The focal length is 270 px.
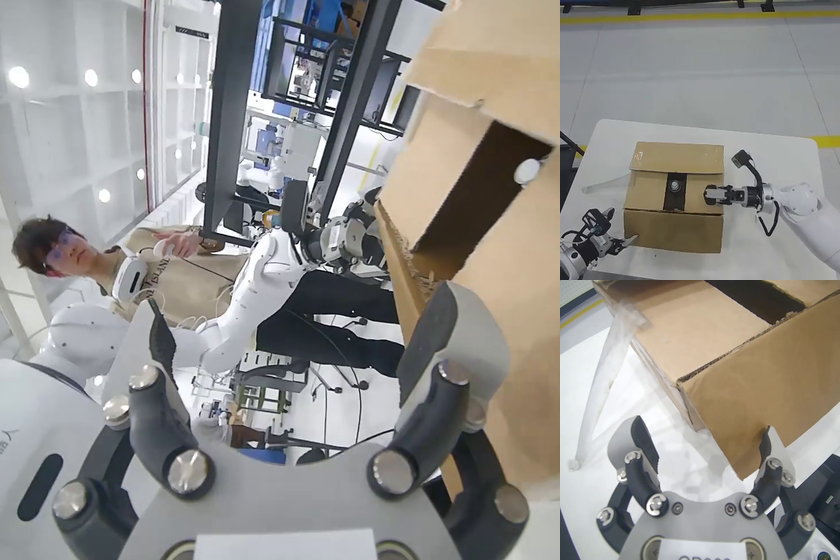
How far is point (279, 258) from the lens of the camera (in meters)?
0.508

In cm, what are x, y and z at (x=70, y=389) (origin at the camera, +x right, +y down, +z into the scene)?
(-28.8, 15.2, 39.7)

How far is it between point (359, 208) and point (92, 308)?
0.479 metres

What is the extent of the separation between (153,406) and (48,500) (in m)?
0.362

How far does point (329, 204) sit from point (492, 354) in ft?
2.300

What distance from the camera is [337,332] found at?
956 mm

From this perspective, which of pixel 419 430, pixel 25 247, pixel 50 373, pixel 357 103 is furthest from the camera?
pixel 25 247

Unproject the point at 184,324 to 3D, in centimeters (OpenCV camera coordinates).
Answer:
(-31.0, 14.9, 91.6)

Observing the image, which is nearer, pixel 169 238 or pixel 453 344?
pixel 453 344

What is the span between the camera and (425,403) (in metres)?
0.068

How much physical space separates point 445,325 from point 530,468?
8.2cm

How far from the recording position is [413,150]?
26.7 centimetres

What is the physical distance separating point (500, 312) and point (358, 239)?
0.291 m

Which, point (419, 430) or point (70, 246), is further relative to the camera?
point (70, 246)

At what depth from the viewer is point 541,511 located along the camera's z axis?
0.687 feet

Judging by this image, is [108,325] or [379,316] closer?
[108,325]

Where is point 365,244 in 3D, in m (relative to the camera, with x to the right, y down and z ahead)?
(0.128, -0.050, 0.412)

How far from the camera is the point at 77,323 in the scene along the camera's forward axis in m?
0.475

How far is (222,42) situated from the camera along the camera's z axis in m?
0.573

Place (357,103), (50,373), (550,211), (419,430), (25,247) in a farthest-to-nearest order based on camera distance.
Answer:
1. (25,247)
2. (357,103)
3. (50,373)
4. (550,211)
5. (419,430)

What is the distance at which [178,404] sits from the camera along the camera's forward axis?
8.2 centimetres

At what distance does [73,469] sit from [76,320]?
23.8cm

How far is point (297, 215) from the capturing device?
1.190ft
